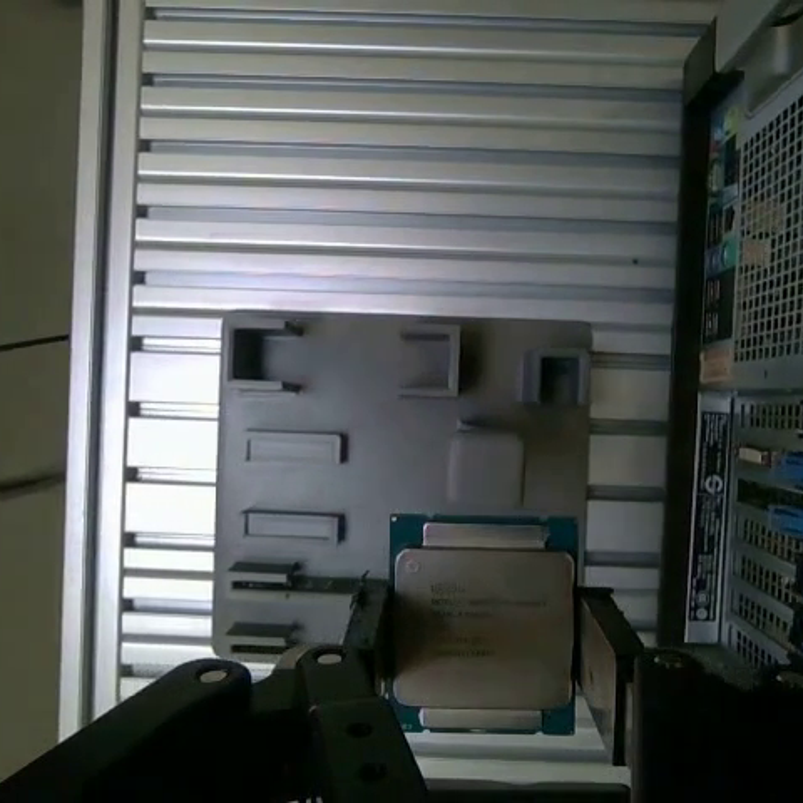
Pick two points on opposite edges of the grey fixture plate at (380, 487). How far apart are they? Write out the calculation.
Actual size ≈ 21.7 cm
Edges: (218, 483), (586, 493)
Size in the image = √((586 - 218)² + (493 - 483)²) = 368 px
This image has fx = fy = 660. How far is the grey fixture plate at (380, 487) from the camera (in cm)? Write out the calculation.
Distance from the camera = focal length × actual size / size in the image = 660 × 21.7 / 368 = 38.9 cm
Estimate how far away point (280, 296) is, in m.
0.396
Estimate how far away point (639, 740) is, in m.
0.100
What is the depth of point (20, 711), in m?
1.250
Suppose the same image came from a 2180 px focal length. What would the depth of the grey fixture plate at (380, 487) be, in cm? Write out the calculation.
Distance from the camera = focal length × actual size / size in the image = 2180 × 21.7 / 368 = 128.5 cm
